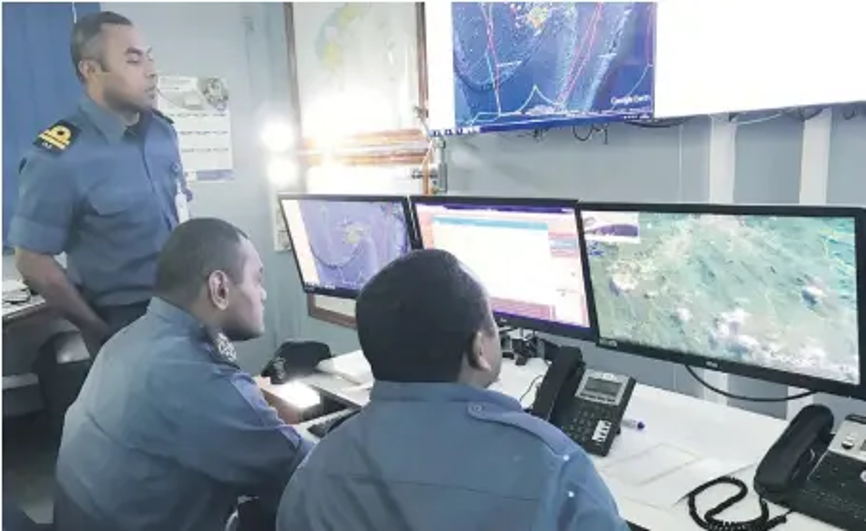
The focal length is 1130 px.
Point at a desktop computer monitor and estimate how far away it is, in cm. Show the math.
Pixel: (516, 255)
Opposite edges: (415, 196), (590, 314)
Size in pixels = sqrt((590 - 415)^2 + (314 - 196)^2) = 211 px
Real size ≈ 48.6 cm
Distance from the camera = focal length * real size / size in pixels = 1130 * 48.6 / 211 = 260.3 cm
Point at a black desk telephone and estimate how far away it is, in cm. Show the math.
Pixel: (583, 400)
Opposite edges: (551, 364), (615, 436)
Size in pixels = sqrt((615 - 551)^2 + (436 - 364)^2) = 96 px
Real size ≈ 20.6 cm
Distance from the camera = focal length * real size / size in pixels = 1130 * 20.6 / 96 = 242.5 cm
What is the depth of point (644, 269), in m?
2.342
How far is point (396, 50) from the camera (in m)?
3.777
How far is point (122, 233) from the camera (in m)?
2.956
